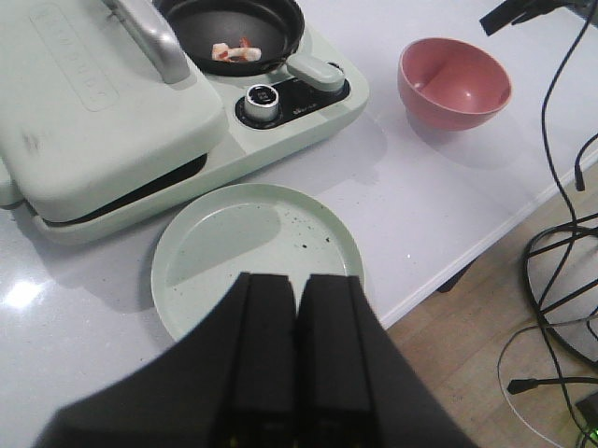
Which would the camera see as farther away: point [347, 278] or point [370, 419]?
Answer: Point [347, 278].
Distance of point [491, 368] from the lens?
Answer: 120 cm.
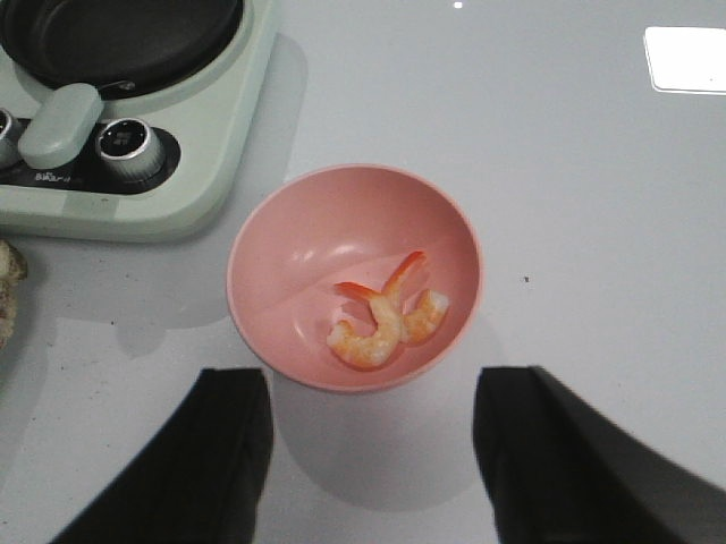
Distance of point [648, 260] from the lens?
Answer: 35 cm.
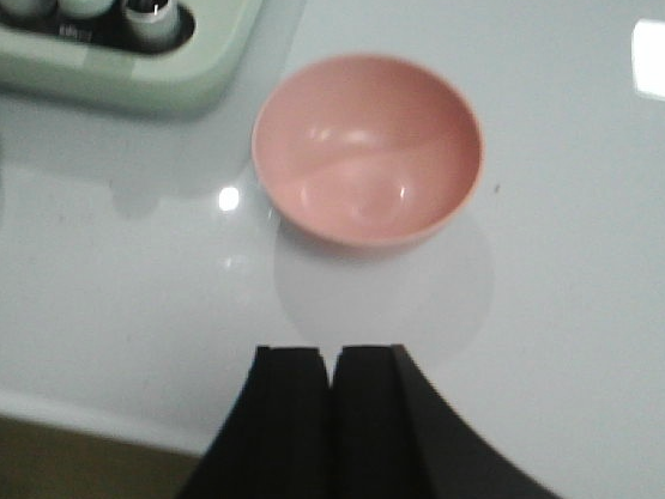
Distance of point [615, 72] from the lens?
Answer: 46 cm.
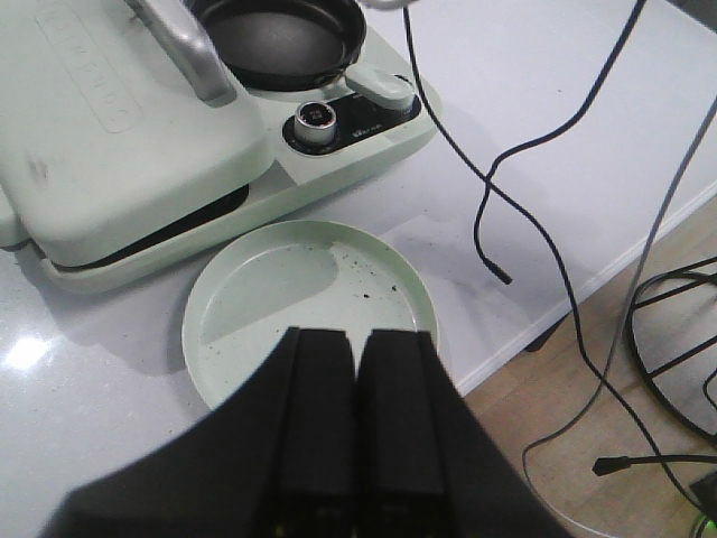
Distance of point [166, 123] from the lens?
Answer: 36 cm.
